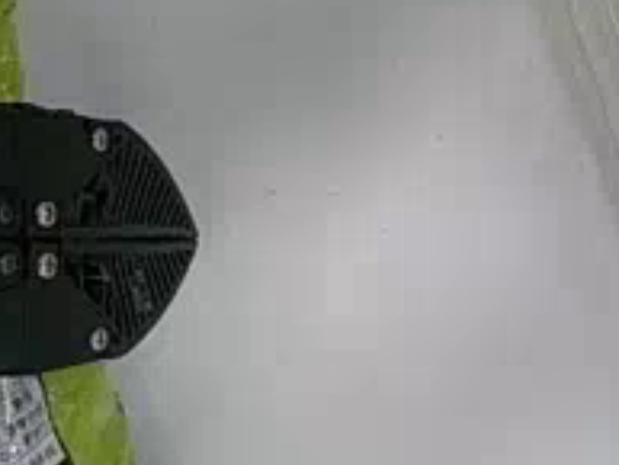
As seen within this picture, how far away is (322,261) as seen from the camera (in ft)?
0.931

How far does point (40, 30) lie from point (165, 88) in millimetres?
40

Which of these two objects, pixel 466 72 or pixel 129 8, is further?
pixel 466 72

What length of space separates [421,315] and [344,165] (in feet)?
0.283

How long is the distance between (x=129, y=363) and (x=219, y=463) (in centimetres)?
5.8

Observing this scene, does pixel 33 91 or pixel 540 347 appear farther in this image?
pixel 540 347

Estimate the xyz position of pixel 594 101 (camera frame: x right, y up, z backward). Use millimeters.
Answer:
(156, 72, -363)

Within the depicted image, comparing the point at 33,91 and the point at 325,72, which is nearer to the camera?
the point at 33,91

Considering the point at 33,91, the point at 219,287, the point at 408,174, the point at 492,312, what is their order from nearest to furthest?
the point at 33,91 < the point at 219,287 < the point at 408,174 < the point at 492,312

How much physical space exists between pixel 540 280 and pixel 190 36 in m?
0.235

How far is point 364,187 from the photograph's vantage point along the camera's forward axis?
291mm

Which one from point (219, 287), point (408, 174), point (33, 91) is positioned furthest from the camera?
point (408, 174)

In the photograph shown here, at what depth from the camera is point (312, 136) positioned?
0.272 m

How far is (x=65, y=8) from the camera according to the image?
215 mm

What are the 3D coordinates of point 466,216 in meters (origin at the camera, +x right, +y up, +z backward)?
(0.077, 0.008, -0.331)

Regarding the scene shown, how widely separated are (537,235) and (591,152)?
0.064 meters

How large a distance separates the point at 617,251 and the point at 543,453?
13.4 cm

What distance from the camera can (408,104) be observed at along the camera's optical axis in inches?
11.74

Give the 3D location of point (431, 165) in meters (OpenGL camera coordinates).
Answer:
(0.056, 0.031, -0.312)

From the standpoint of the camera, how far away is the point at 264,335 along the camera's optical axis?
0.895ft

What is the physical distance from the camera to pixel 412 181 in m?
0.306

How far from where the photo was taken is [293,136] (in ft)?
0.877

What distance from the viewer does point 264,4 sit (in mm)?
252
